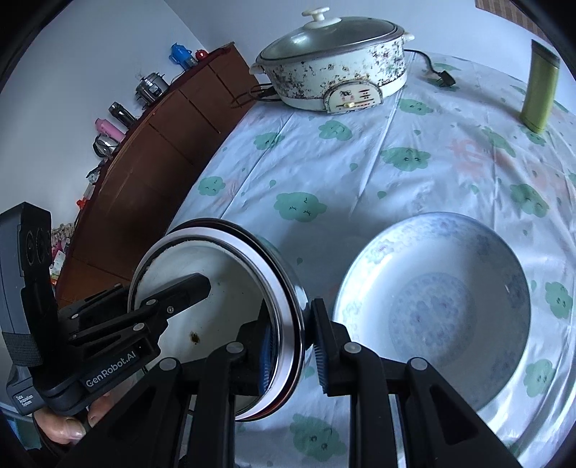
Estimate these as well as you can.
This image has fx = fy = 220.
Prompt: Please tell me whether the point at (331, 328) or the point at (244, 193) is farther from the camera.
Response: point at (244, 193)

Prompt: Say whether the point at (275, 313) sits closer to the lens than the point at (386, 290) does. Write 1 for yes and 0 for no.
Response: 1

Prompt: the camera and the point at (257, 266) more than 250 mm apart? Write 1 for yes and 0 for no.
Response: 0

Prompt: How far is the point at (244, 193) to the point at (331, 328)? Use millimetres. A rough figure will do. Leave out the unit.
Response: 279

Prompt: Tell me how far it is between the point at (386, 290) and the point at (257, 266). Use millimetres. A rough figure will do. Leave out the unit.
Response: 127

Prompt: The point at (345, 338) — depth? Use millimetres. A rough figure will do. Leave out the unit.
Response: 86

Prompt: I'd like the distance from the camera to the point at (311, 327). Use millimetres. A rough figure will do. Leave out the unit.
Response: 104

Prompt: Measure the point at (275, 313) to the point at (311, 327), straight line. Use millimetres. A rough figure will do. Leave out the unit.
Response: 21

